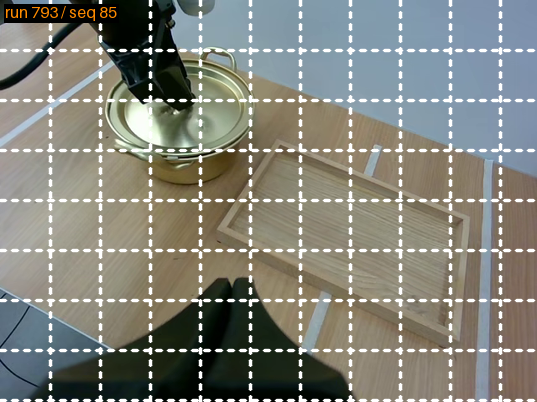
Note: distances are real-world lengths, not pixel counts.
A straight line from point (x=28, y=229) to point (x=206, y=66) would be 0.28 m long.
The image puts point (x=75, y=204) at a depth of 0.37 m.
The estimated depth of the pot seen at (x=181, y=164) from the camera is 0.35 m.
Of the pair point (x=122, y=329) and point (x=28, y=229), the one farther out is point (x=28, y=229).
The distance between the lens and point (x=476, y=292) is 0.36 m.
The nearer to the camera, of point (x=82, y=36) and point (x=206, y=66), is point (x=206, y=66).
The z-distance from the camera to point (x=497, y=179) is 0.47 m.
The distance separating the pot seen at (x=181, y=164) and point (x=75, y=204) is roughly 0.14 m.
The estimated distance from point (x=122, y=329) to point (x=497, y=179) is 0.52 m.
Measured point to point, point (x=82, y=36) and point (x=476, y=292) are 0.72 m apart.
